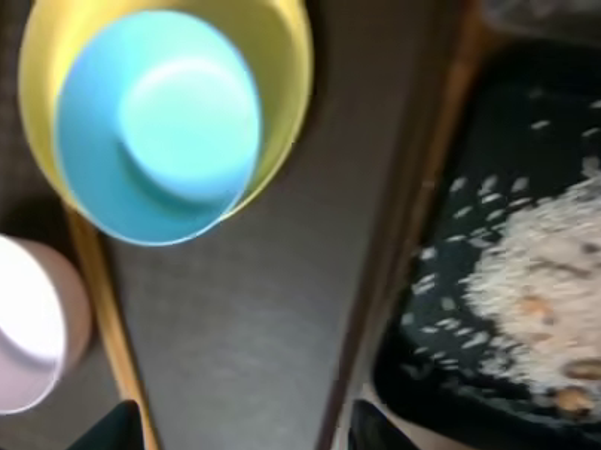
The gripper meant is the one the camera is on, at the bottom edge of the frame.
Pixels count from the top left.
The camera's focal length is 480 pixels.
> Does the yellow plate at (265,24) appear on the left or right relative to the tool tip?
The yellow plate is positioned to the gripper's right.
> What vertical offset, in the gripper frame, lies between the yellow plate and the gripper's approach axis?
In the tool frame, the up-or-down offset from the tool line to the yellow plate is 8.2 cm up.
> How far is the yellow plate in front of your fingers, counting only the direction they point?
Only counting the approach direction, the yellow plate is forward of the fingertip plane by 22.7 cm.
